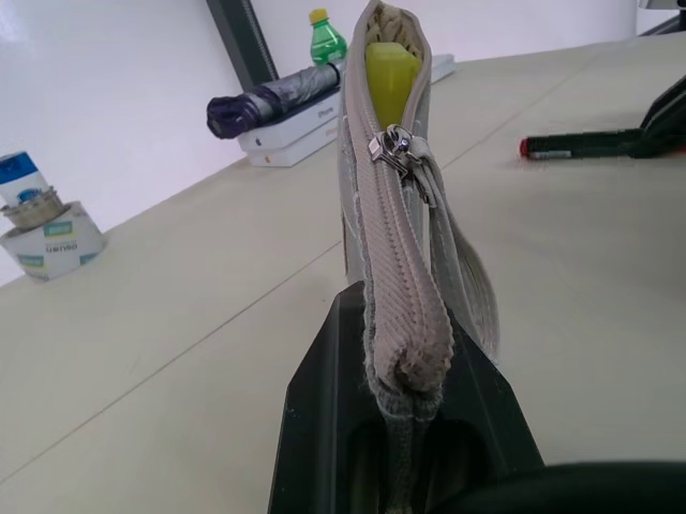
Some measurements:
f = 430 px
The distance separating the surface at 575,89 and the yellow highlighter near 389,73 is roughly 41.8 cm.
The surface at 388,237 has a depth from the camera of 7.2 cm.
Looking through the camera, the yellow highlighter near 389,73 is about 12.4 cm away.
